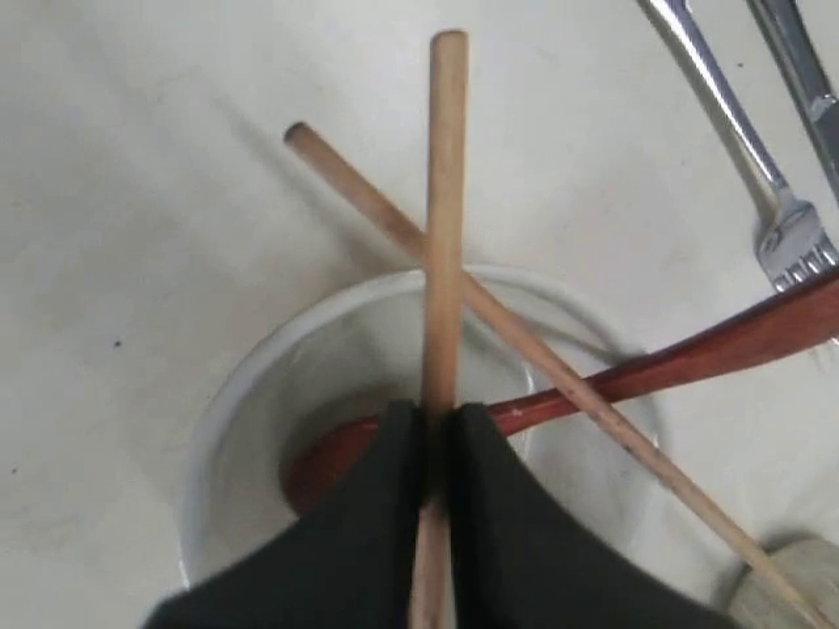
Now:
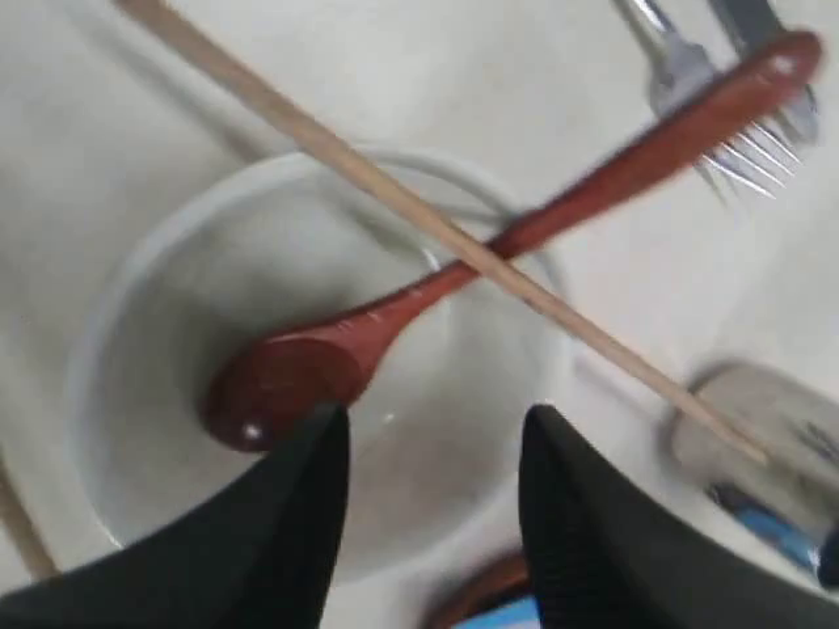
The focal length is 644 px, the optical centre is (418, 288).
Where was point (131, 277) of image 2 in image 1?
[267, 367]
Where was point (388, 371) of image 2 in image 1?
hidden
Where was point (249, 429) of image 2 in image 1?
hidden
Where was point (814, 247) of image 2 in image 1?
out of view
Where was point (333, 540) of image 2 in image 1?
on the gripper
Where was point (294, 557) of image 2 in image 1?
on the gripper
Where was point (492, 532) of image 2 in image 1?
out of view
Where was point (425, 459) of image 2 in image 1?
hidden
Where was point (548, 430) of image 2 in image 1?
on the gripper
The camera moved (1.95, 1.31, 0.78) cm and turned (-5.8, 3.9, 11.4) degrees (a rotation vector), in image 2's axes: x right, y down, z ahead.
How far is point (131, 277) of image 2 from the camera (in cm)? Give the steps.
Same point in image 1: (267, 367)
Lens distortion: small
Corrected for the turn = (267, 367) rotated by (5.8, -3.9, -11.4) degrees = (234, 335)
Shift in x = 234 - 131 = 103 px
Pixels from centre = 234 - 418 = -184 px
Depth = (focal length * move right - pixels from centre * move ahead) / shift = (644 * 1.95 - (-184) * 0.78) / 103 = (1255.8 - (-143.52)) / 103 = 1399.32 / 103 = 13.6 cm
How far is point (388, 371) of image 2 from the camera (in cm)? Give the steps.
Same point in image 1: hidden, so can't triangulate
Estimated depth ~ 22.2 cm
